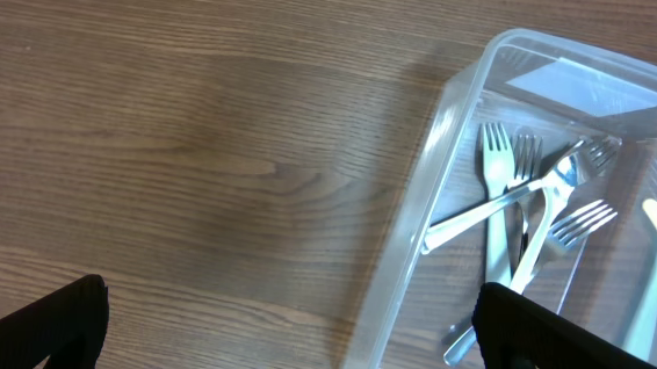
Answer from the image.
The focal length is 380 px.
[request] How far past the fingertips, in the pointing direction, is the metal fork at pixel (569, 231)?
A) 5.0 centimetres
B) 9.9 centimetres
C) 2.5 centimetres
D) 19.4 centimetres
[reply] D) 19.4 centimetres
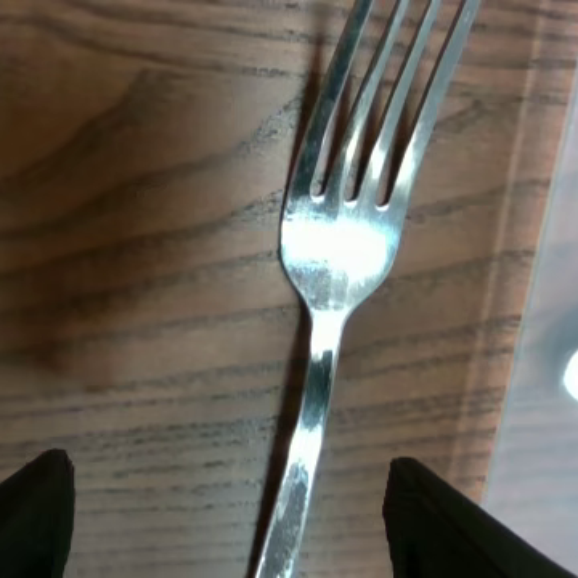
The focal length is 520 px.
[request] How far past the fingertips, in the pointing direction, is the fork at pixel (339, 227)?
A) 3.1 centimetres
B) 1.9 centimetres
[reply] A) 3.1 centimetres
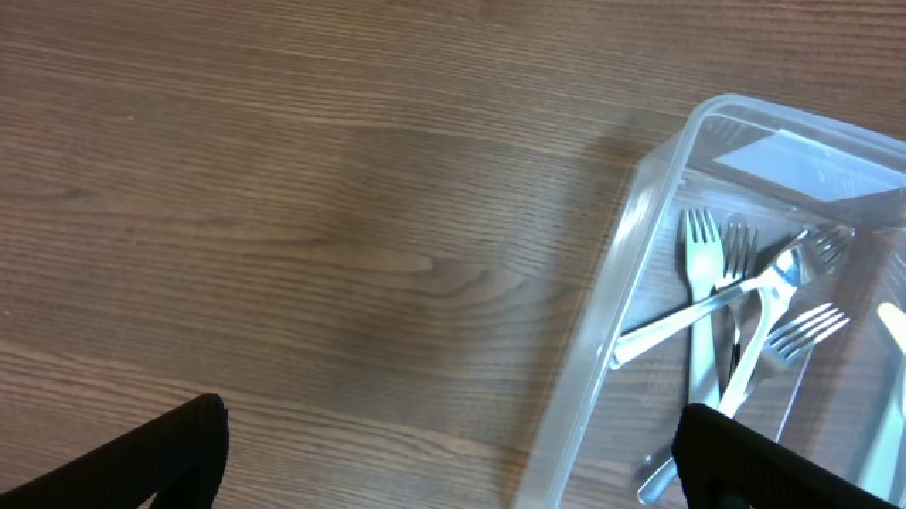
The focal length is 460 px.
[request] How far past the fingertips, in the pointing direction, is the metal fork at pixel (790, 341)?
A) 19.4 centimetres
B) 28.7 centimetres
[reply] A) 19.4 centimetres
